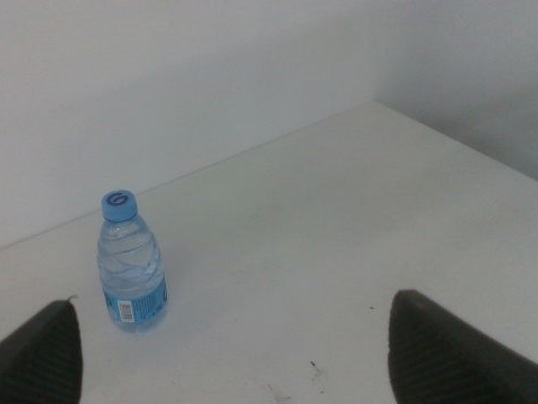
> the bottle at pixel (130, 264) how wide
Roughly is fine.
6 cm
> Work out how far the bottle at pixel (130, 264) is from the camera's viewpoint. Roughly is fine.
48 cm
